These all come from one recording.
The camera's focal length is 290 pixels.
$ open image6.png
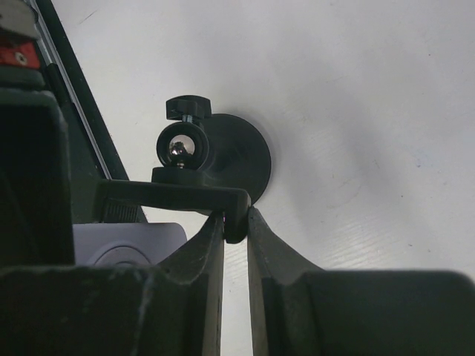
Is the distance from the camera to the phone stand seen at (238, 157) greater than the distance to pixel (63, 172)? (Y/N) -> Y.
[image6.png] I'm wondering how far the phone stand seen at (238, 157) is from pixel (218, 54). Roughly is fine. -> Around 13 centimetres.
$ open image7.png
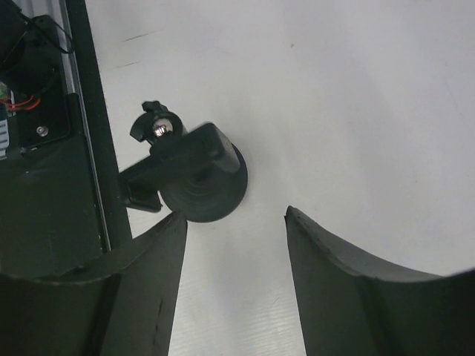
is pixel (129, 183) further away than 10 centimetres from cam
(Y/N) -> Y.
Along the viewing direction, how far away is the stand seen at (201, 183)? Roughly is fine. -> Around 34 centimetres.
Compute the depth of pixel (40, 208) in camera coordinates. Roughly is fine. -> Around 36 centimetres.
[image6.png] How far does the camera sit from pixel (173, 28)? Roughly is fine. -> Around 35 centimetres.
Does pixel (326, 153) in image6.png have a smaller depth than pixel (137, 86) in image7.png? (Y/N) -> Y.
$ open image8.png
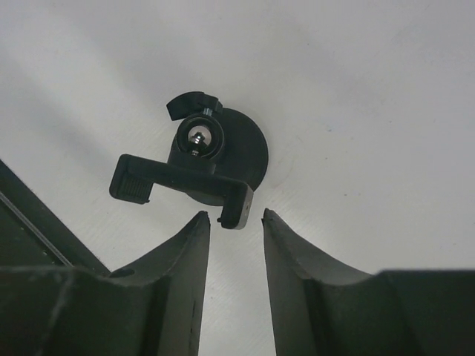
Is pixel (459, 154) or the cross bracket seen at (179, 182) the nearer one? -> The cross bracket seen at (179, 182).
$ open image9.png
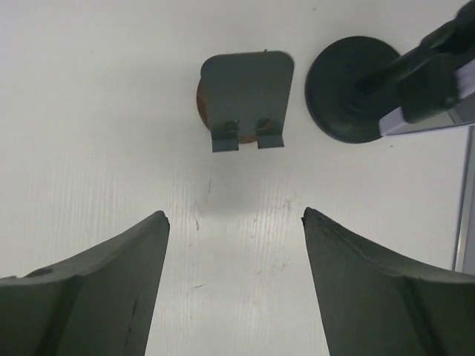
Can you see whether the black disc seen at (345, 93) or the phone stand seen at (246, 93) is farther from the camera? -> The black disc.
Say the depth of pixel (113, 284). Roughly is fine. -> Around 8 centimetres.
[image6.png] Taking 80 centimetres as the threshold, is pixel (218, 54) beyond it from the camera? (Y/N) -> N.
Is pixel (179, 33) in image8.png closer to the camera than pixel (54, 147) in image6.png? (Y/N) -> N.
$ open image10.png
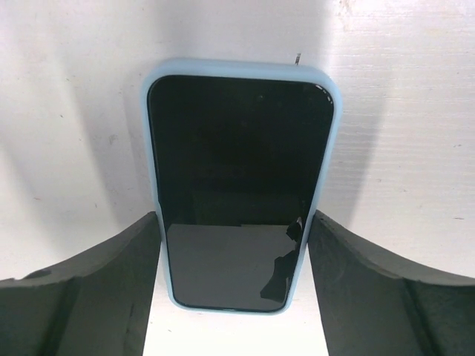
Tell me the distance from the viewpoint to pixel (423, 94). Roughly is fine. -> Around 11 centimetres.
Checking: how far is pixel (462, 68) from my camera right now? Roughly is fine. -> Around 10 centimetres.
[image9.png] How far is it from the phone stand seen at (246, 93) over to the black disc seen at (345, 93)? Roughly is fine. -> Around 13 centimetres.
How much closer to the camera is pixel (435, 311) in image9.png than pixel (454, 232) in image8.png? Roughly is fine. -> 28 centimetres.
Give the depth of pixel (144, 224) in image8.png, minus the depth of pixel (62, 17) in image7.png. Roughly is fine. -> -9 centimetres.
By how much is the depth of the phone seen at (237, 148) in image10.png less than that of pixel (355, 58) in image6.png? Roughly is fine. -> 18 centimetres.
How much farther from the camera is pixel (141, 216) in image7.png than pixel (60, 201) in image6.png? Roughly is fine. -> 28 centimetres.
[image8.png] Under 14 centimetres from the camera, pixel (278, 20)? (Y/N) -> N.
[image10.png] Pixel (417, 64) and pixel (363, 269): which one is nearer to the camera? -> Pixel (363, 269).
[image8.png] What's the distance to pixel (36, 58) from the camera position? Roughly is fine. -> Around 34 centimetres.
